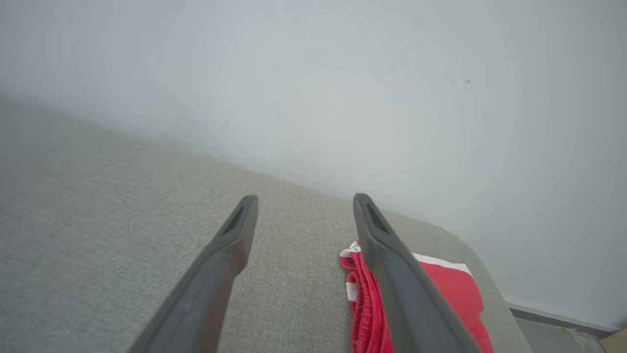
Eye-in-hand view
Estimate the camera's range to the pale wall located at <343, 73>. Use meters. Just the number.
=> 0.398
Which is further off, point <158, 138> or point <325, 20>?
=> point <158, 138>
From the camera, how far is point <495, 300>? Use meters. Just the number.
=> 0.316
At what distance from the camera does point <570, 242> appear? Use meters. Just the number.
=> 0.520
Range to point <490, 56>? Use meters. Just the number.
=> 0.360
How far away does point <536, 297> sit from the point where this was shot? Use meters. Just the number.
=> 0.623
